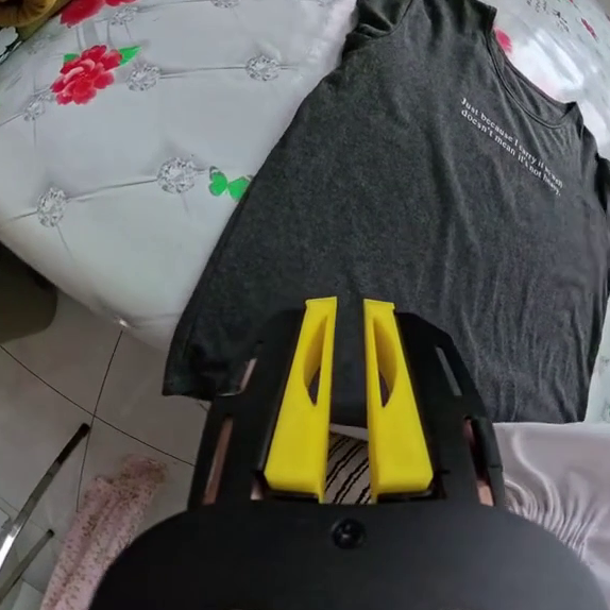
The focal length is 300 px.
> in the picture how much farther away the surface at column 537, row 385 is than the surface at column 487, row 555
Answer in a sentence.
The surface at column 537, row 385 is farther by 0.289 meters.
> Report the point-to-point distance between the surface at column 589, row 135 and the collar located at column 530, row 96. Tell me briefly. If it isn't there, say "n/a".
Roughly 0.178 meters.
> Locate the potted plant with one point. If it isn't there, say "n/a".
n/a
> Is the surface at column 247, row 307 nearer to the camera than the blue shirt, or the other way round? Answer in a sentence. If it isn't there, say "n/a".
n/a
